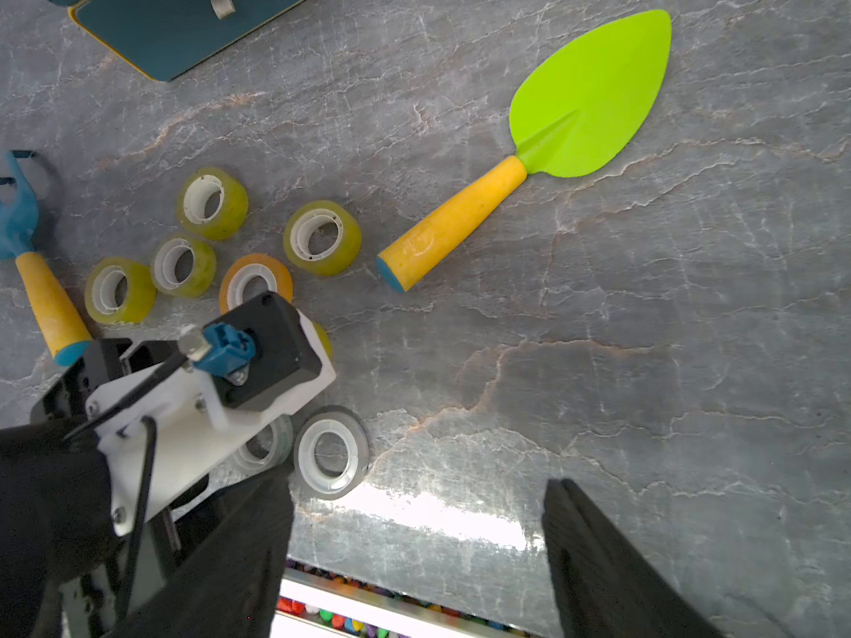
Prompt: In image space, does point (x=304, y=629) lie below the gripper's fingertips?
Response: Yes.

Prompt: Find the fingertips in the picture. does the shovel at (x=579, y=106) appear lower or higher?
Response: In the picture, the shovel at (x=579, y=106) appears higher than the fingertips.

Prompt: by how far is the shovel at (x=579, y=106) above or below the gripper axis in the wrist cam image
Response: Estimate: 0.075 m up.

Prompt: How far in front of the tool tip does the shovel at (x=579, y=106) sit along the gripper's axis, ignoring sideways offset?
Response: Roughly 0.191 m ahead of the tips.

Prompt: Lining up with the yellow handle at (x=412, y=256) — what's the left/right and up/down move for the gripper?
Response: Move 0.002 m to the left and 0.008 m up.

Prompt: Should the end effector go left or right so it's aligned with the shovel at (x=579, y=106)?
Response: Right, that's it.

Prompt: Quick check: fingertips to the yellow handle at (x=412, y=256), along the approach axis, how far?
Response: Roughly 0.133 m ahead of the tips.

